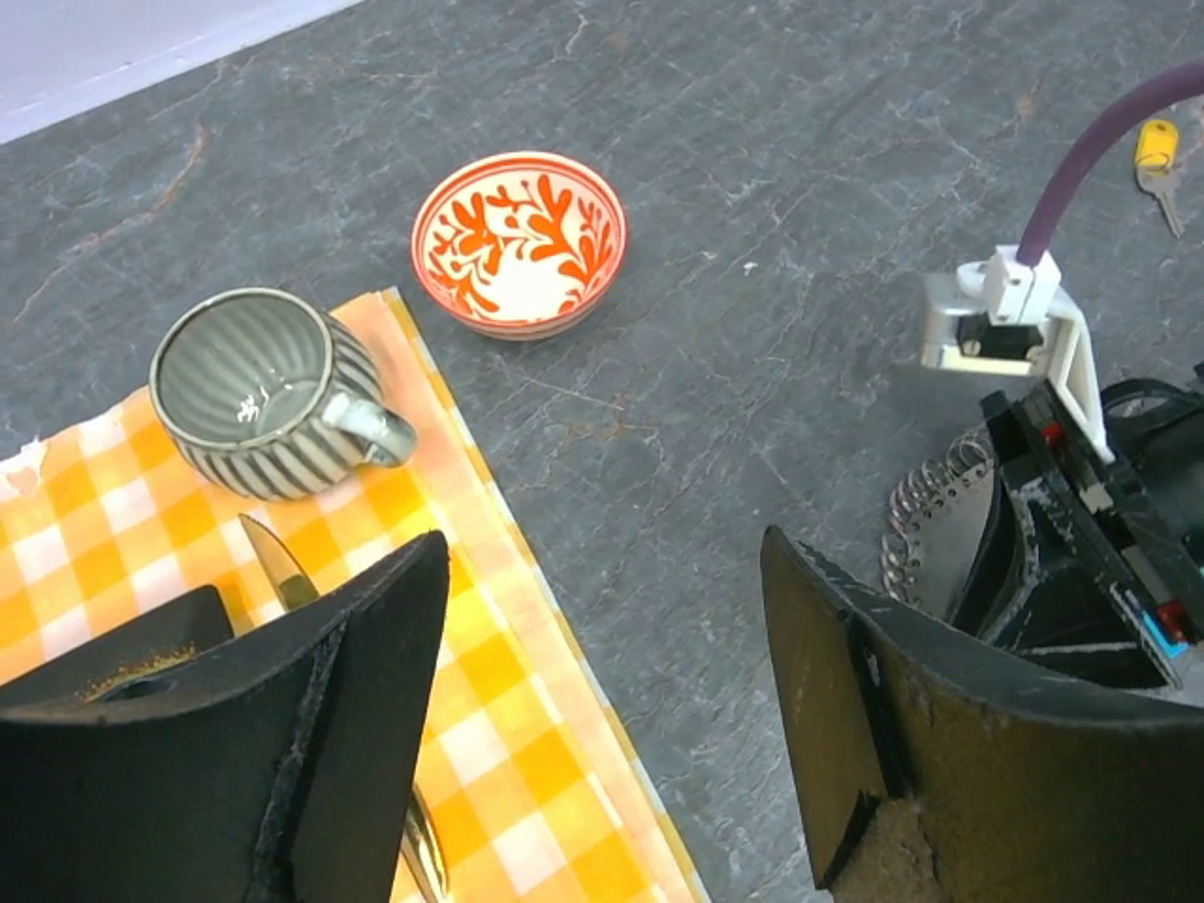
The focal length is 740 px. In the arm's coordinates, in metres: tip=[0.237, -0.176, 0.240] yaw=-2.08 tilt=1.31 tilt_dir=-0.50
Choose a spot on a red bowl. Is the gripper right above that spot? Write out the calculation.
Red bowl: pixel (520, 236)
Going straight down, the gripper lands at: (629, 688)
Gap right in the image ≈ -0.061 m
Gap up in the image ≈ 0.253 m
Image right, in the arm's axes = (cos(yaw), sin(yaw)) = (cos(-2.08), sin(-2.08)) = (-0.487, -0.873)
Image up, in the arm's axes = (-sin(yaw), cos(yaw)) = (0.873, -0.487)
Move = gap right * image right + gap up * image up = -0.061 * (-0.487, -0.873) + 0.253 * (0.873, -0.487) = (0.251, -0.070) m
Target = tip + move = (0.237, -0.176) + (0.251, -0.070) = (0.488, -0.246) m
Length of the move = sqrt(0.251^2 + (-0.070)^2) = 0.261 m
Lined up (within 0.02 m)? 0.261 >= 0.02, so no
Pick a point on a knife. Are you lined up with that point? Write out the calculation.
Knife: pixel (294, 587)
Going straight down, the gripper lands at: (629, 688)
Gap right in the image ≈ -0.171 m
Gap up in the image ≈ 0.049 m
Image right, in the arm's axes = (cos(yaw), sin(yaw)) = (cos(-2.08), sin(-2.08)) = (-0.487, -0.873)
Image up, in the arm's axes = (-sin(yaw), cos(yaw)) = (0.873, -0.487)
Move = gap right * image right + gap up * image up = -0.171 * (-0.487, -0.873) + 0.049 * (0.873, -0.487) = (0.126, 0.125) m
Target = tip + move = (0.237, -0.176) + (0.126, 0.125) = (0.363, -0.051) m
Length of the move = sqrt(0.126^2 + 0.125^2) = 0.177 m
Lined up (within 0.02 m)? 0.177 >= 0.02, so no
